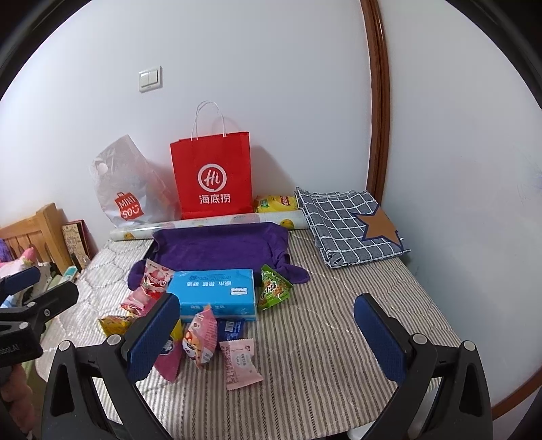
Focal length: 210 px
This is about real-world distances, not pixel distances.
Work out how far point (334, 121) is from point (270, 224). No need to be exact. Use a full sentence.
Point (270, 224) lies at a distance from point (334, 121) of about 43 centimetres.
Which sits closer to the camera, point (111, 174) or point (334, 121), in this frame? Use a full sentence.
For point (111, 174) versus point (334, 121), closer to the camera is point (111, 174).
What is the distance between point (322, 297) and point (111, 174), measured point to point? No need to be exact. Use a full sentence.
The direct distance between point (322, 297) and point (111, 174) works out to 63 centimetres.
Let me check the distance from point (185, 389) to point (264, 353). No need to be exact. Use a full sentence.
The direct distance between point (185, 389) and point (264, 353) works out to 14 centimetres.
depth check: point (185, 389) vs point (390, 337), which is farther
Use a full sentence.
Measured from the camera, the farther of point (185, 389) and point (390, 337) is point (185, 389).
distance from camera to point (270, 224)? No need to be exact. Tell me briefly.
By my estimate, point (270, 224) is 57 centimetres from the camera.
Give me the depth of point (264, 353). No need to be exact. Tell me briefly.
Measured from the camera, point (264, 353) is 29 centimetres away.
